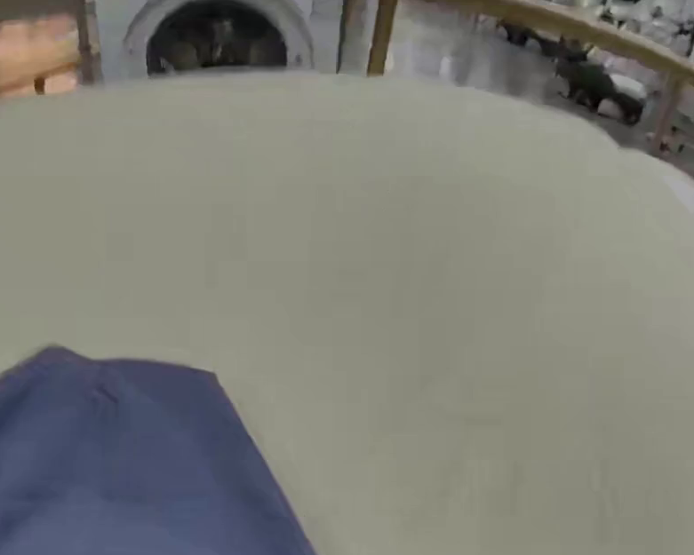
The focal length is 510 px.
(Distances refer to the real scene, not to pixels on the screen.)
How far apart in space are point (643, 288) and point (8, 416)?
1.601 ft

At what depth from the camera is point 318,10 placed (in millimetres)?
1159

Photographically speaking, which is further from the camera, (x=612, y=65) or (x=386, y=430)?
(x=612, y=65)

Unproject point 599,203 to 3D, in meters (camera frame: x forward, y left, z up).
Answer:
(0.549, -0.290, 0.096)

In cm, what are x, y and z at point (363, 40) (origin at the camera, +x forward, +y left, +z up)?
(127.6, -6.5, 63.0)

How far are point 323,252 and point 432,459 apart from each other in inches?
6.92

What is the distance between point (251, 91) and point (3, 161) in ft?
1.109

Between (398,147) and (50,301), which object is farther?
(398,147)

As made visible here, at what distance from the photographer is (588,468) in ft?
0.819

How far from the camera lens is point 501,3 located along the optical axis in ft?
3.920

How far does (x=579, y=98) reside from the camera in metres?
3.554

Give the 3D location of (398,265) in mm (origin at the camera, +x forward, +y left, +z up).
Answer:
(366, -37, 10)

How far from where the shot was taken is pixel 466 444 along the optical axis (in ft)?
0.815

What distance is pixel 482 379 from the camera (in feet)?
0.945

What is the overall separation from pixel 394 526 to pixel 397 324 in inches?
5.32

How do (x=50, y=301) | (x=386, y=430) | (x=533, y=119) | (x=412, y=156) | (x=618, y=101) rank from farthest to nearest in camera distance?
(x=618, y=101) > (x=533, y=119) > (x=412, y=156) > (x=50, y=301) > (x=386, y=430)

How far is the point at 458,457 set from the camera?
9.51 inches

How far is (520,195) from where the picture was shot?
0.511 m

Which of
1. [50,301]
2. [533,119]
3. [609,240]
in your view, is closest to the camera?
[50,301]

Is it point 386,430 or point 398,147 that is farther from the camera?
point 398,147

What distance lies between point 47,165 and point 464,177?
0.418m

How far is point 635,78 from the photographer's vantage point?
3616mm

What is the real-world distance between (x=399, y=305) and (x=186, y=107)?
42.0cm
